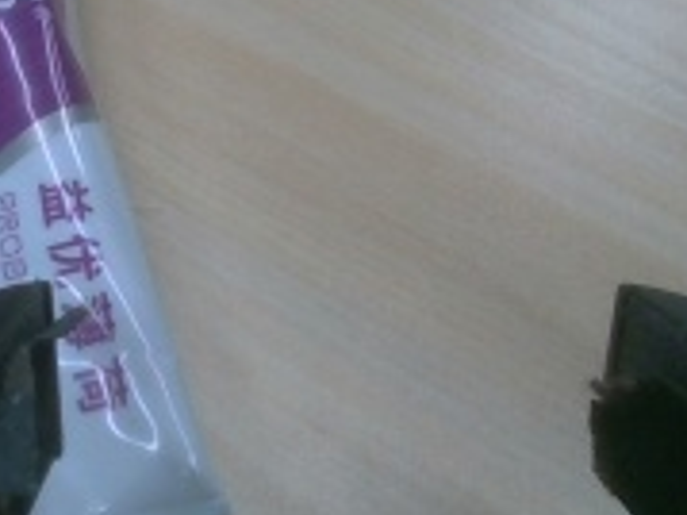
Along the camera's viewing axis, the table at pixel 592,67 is 7.7 inches out.
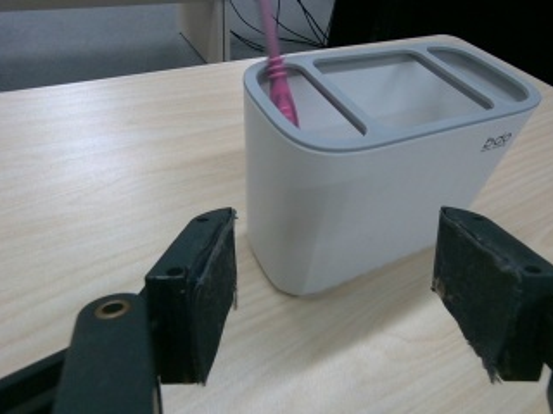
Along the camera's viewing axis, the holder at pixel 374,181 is 6.5 inches out.
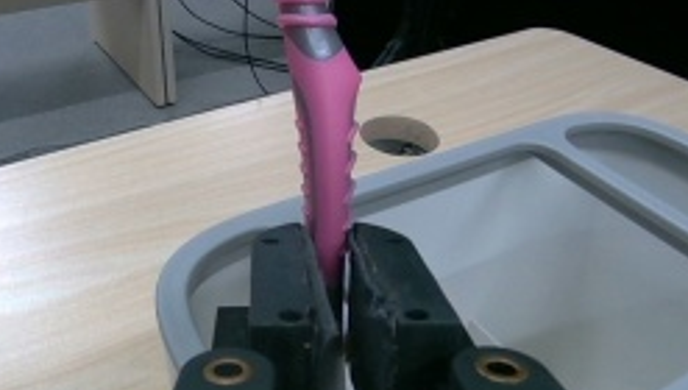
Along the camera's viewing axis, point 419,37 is 49.5 inches out.
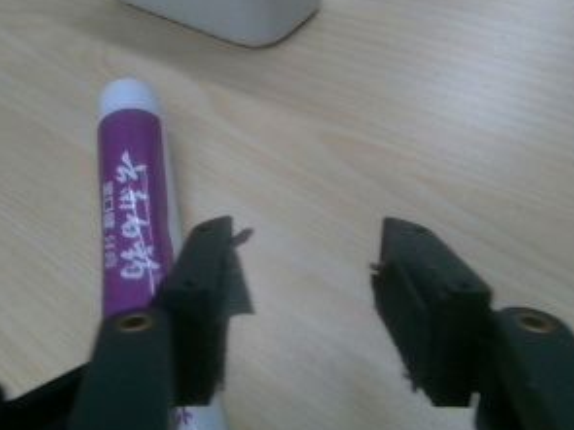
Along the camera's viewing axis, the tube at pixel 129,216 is 5.7 inches out.
